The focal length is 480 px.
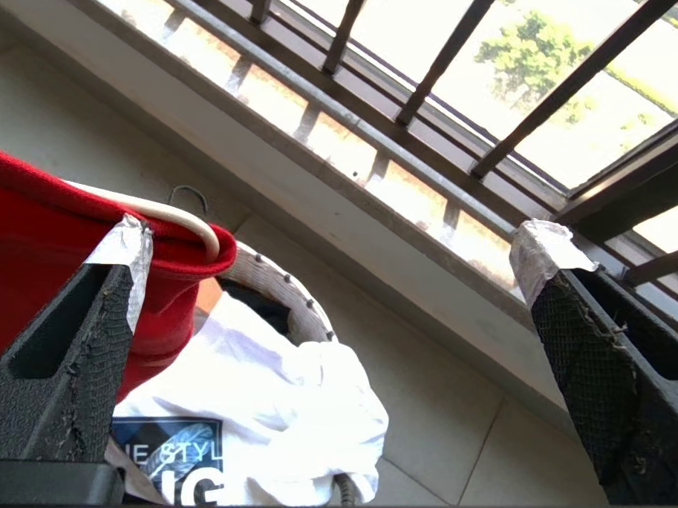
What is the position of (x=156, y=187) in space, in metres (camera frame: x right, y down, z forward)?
(-0.356, -0.129, 0.908)

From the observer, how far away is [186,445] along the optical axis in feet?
1.460

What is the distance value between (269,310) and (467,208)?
341 millimetres

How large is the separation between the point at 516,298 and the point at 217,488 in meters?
0.481

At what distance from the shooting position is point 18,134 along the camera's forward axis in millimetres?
867

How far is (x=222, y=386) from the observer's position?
47.3 cm

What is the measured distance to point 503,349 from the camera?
2.789ft

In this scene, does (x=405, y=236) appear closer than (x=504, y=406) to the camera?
Yes

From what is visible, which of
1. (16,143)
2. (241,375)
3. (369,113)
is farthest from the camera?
(16,143)

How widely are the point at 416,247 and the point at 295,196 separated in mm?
230

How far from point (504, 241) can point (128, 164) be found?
2.292ft

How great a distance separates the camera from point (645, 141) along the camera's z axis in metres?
0.632

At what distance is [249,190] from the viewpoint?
2.949 feet

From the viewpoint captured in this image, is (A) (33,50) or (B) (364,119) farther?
(A) (33,50)

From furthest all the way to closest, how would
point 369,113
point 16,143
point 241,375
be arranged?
point 16,143, point 369,113, point 241,375

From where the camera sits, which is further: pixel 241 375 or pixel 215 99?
pixel 215 99

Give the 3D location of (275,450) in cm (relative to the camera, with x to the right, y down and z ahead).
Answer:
(-6.1, 18.7, 45.5)

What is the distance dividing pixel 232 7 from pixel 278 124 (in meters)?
0.182

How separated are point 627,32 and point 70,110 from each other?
3.037 feet

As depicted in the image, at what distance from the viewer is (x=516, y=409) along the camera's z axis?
3.120 ft

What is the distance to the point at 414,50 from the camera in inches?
26.32

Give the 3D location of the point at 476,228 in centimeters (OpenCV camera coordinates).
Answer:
(20.1, -3.9, 73.2)

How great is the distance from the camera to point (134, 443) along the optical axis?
0.428m
